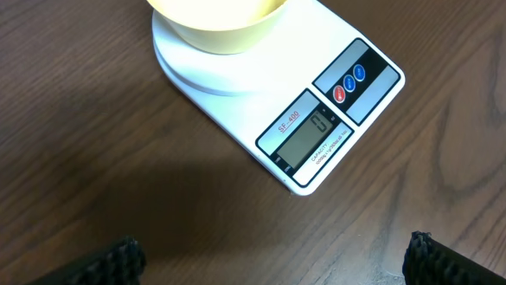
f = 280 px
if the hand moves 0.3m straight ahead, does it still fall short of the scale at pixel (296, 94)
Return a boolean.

false

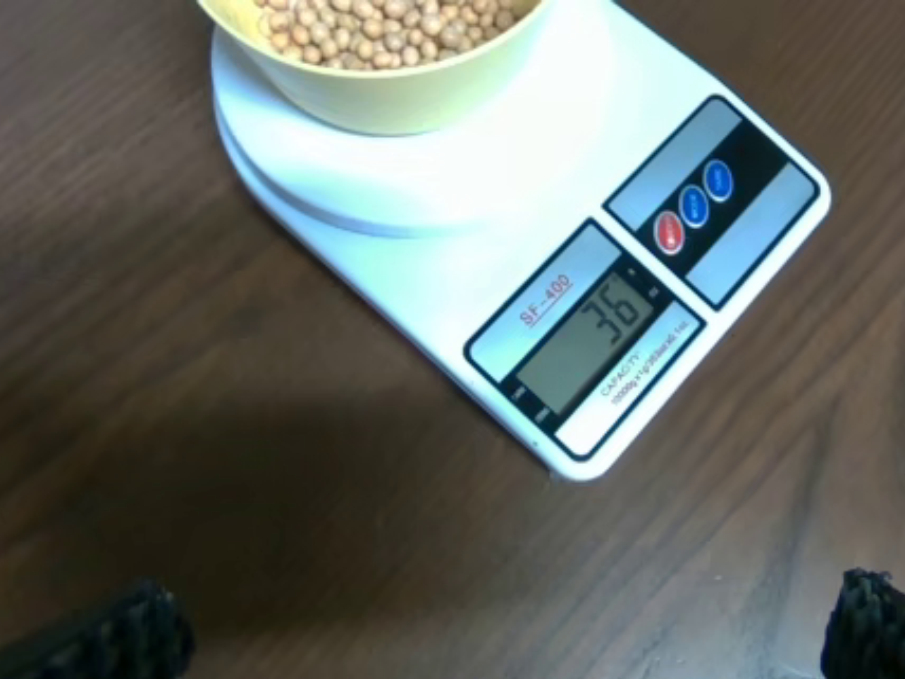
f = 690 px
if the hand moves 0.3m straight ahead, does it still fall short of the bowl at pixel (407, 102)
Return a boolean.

false

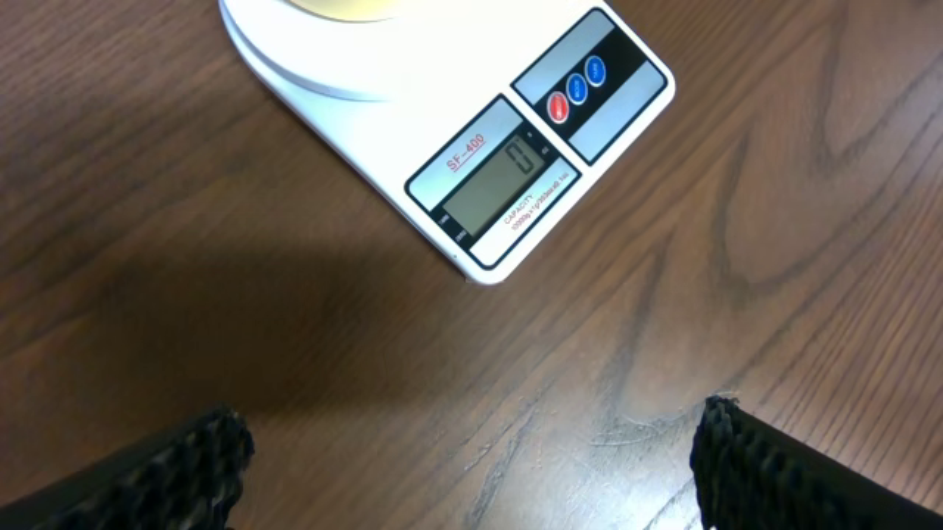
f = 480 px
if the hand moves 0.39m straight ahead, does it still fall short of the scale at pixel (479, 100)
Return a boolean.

false

